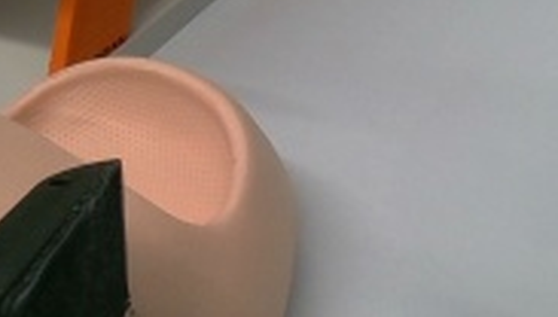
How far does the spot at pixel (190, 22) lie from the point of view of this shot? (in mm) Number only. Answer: 289
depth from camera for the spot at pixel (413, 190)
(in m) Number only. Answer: 0.195
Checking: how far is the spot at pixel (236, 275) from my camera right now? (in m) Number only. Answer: 0.135
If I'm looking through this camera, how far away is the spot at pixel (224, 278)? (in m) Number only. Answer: 0.132
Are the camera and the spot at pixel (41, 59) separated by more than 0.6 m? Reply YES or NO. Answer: NO
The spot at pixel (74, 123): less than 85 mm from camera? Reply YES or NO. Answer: NO
